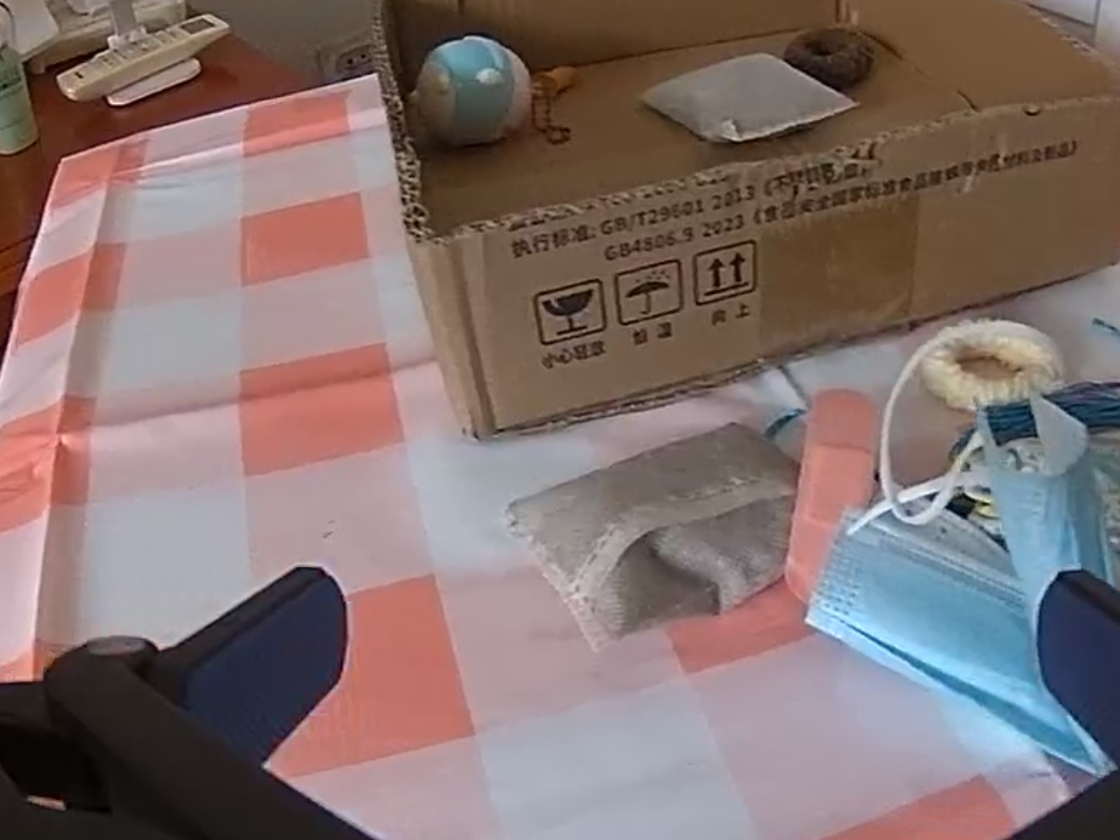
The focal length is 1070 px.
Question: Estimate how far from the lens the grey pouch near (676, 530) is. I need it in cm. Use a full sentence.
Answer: From the lens, the grey pouch near (676, 530) is about 27.7 centimetres away.

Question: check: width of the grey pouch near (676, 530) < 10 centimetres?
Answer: Yep.

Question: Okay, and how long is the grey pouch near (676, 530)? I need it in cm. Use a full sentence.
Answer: The true length of the grey pouch near (676, 530), not its pixel size, is 7.0 centimetres.

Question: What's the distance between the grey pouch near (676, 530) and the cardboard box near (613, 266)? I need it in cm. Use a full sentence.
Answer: A straight line from the grey pouch near (676, 530) to the cardboard box near (613, 266) would be 7.9 centimetres long.

